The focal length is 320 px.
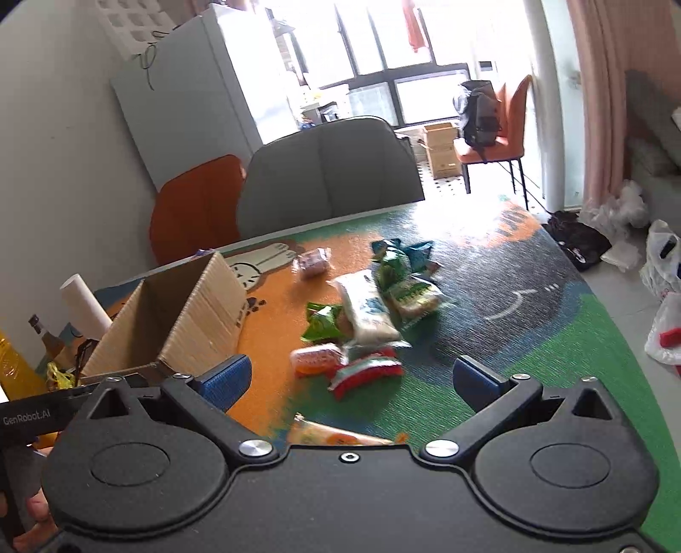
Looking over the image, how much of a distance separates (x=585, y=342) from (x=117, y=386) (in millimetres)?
339

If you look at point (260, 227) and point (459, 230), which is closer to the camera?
point (459, 230)

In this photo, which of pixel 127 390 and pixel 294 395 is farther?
pixel 294 395

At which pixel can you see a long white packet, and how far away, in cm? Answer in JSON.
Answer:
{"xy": [366, 311], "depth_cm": 32.6}

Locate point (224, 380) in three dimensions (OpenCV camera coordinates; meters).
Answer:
(-0.044, 0.035, 0.103)

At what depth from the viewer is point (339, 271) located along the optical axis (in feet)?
1.487

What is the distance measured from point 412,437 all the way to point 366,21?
328.5 centimetres

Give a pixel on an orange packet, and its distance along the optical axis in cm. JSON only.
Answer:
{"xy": [336, 436], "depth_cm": 22.3}

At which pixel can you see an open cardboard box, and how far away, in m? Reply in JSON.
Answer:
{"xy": [200, 315], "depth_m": 0.307}

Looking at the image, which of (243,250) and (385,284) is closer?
(385,284)

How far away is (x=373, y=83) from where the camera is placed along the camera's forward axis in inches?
103.41

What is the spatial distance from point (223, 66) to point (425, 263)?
927mm

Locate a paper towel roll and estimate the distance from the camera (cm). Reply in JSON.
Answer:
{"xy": [85, 304], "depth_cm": 45.0}

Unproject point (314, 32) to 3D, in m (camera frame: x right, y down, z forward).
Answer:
(-0.340, -2.417, 2.351)

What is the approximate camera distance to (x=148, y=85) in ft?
2.601

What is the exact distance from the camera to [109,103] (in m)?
0.806

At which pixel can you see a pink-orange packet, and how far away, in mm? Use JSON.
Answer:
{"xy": [317, 357], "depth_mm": 305}

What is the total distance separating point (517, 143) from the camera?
59.12 inches

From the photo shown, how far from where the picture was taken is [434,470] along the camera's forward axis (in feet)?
0.166

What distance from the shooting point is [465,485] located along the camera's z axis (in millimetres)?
45

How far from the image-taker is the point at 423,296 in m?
0.328

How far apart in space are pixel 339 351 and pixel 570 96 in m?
1.821

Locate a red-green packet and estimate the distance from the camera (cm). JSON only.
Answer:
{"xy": [368, 372], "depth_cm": 28.1}
